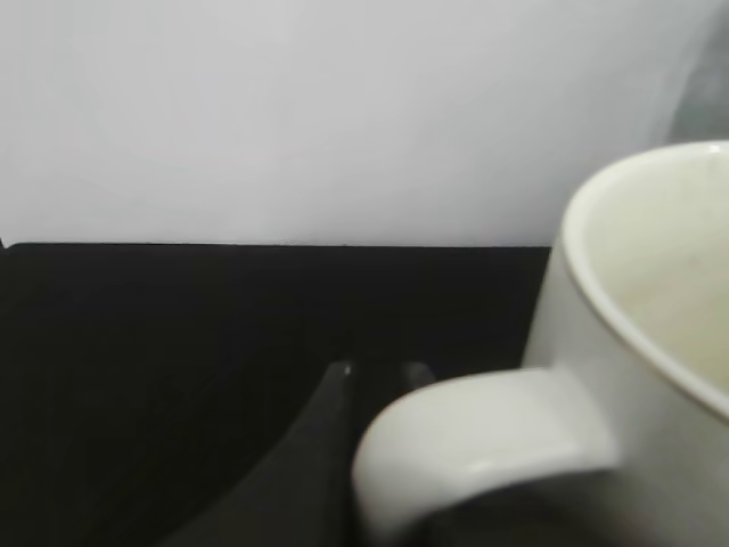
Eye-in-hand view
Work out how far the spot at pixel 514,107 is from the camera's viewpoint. The spot at pixel 514,107 sits 19.9 centimeters from the camera.
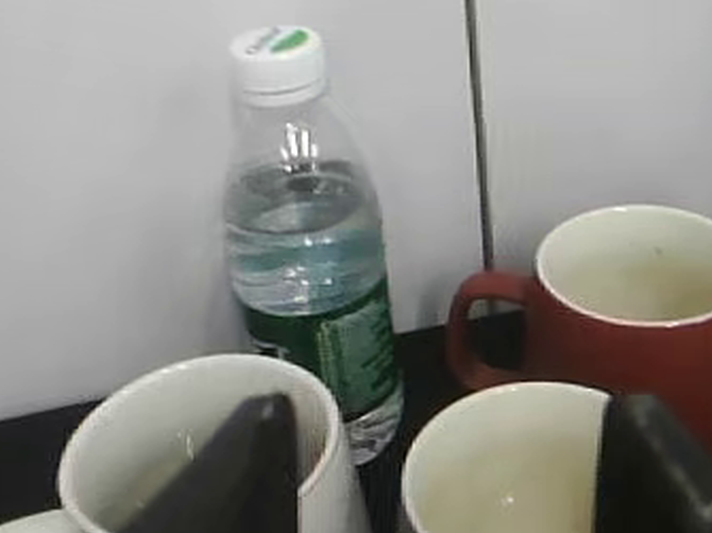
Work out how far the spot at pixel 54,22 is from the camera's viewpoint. The spot at pixel 54,22 sits 39.4 centimeters from the camera.
